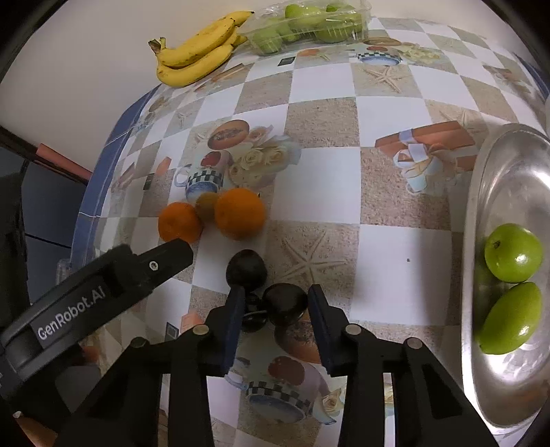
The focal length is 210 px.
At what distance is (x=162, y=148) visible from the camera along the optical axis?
25.2cm

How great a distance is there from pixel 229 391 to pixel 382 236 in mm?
164

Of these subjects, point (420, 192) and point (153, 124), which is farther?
point (153, 124)

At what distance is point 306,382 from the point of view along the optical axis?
115mm

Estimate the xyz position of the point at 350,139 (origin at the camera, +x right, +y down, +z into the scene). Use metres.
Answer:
(0.059, -0.075, 0.144)

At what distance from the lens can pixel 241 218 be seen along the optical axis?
5.29 inches

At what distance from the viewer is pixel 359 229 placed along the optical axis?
12.9 centimetres

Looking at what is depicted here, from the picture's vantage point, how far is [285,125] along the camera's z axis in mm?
172

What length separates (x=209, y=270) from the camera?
0.168m

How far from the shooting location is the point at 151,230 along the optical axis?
217 mm

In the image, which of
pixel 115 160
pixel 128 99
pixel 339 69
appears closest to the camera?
pixel 339 69

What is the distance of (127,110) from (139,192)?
497 mm

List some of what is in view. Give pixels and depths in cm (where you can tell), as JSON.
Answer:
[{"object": "metal bowl", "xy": [481, 206]}, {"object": "small brownish fruit", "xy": [206, 204], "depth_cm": 16.0}]

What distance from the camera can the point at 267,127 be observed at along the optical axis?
0.588 ft

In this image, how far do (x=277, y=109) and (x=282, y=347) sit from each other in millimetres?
207

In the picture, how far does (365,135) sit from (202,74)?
30.8 cm

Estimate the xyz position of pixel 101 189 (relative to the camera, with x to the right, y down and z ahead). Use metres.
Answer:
(-0.387, -0.106, 0.348)

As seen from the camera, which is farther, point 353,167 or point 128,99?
point 128,99
